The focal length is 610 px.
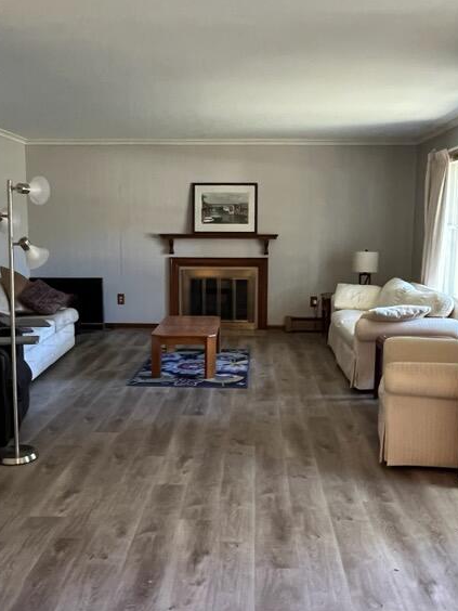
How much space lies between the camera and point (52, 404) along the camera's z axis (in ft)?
15.2

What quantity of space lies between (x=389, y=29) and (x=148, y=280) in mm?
5026

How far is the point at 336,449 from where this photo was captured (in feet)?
12.4

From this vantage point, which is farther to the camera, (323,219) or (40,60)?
(323,219)

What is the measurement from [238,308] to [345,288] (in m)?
1.54

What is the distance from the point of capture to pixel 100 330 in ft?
25.0

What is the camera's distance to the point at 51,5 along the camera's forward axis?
2847 mm

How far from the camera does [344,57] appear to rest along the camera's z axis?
12.1 feet

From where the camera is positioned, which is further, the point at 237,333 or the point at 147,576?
the point at 237,333

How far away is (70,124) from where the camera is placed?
6.29 meters

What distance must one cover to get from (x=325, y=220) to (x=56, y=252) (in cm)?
341

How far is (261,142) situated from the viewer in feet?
24.5

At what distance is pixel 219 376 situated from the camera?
17.7ft

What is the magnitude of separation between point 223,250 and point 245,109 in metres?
2.50

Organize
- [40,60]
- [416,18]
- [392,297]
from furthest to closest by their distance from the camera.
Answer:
[392,297] > [40,60] > [416,18]

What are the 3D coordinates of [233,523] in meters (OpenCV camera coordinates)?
(0.02, 1.01, 2.82)

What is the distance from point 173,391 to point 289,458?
5.25 feet

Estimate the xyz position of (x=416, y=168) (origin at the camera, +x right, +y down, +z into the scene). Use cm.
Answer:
(227, -166, 741)

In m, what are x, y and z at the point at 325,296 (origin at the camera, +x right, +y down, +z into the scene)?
(1.18, -0.11, 7.47)

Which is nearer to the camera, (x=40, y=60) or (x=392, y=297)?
(x=40, y=60)

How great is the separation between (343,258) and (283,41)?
451 cm

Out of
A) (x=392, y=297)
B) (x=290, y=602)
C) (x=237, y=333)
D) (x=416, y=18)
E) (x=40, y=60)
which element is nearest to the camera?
(x=290, y=602)

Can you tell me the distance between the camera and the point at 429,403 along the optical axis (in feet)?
11.1
